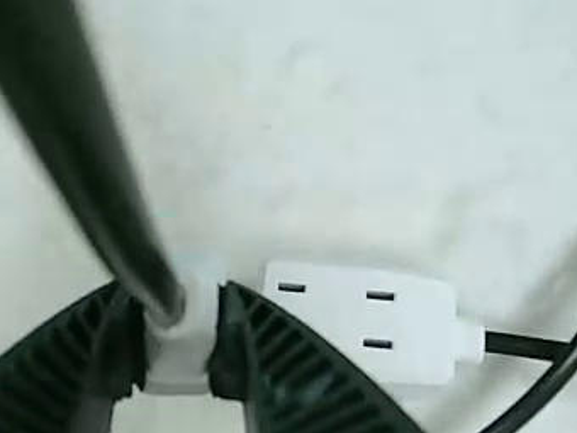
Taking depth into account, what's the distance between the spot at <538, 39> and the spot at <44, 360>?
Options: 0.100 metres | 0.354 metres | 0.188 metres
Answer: 0.188 metres
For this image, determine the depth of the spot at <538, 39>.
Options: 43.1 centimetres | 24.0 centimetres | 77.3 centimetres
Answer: 24.0 centimetres
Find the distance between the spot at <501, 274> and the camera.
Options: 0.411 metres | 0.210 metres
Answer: 0.210 metres
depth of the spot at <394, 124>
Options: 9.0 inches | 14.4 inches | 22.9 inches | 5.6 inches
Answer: 9.0 inches
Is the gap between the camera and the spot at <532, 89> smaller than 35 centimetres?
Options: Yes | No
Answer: Yes
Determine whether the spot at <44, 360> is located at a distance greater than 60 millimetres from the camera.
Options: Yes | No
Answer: Yes
